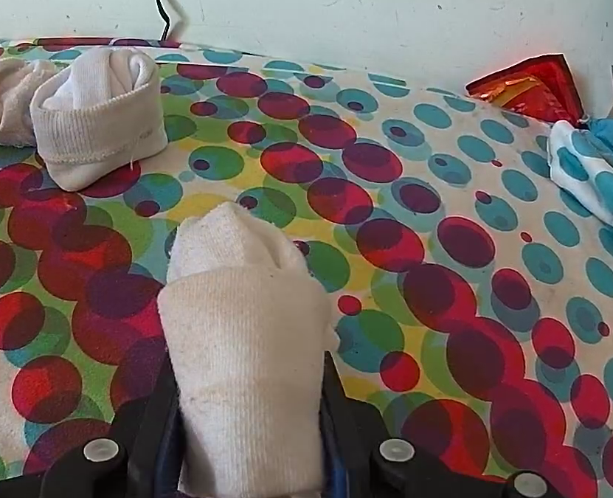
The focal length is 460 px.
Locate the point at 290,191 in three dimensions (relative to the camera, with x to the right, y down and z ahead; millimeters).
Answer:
(-7, -24, 190)

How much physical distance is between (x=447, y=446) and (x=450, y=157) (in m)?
0.153

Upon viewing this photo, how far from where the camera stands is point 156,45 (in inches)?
10.23

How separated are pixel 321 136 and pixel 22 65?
152 millimetres

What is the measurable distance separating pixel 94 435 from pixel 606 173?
258 millimetres

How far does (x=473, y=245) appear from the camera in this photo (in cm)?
18.9

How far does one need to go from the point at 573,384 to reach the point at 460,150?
138mm

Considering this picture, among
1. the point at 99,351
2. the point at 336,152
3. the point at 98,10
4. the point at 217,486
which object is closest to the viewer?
the point at 217,486

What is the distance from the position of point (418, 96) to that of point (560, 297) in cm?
15.1

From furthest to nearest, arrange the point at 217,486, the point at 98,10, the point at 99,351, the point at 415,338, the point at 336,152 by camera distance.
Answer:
the point at 98,10, the point at 336,152, the point at 415,338, the point at 99,351, the point at 217,486

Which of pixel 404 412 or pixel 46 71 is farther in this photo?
pixel 46 71

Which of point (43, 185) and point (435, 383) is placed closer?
point (435, 383)

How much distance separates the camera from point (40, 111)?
0.492 feet

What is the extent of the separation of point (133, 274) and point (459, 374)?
0.389ft

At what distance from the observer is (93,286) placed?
14.4 cm

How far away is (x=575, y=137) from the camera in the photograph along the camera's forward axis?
0.724ft

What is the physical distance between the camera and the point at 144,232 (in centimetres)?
16.3

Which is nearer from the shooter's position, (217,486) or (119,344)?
(217,486)

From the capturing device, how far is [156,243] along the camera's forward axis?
16.1 centimetres

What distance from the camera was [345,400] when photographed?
0.091 metres

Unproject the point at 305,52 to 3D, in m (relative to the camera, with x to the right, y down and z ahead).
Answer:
(0.002, -0.127, 0.275)

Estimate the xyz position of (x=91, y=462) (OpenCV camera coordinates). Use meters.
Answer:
(-0.037, 0.038, 0.067)

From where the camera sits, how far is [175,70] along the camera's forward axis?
0.801 ft
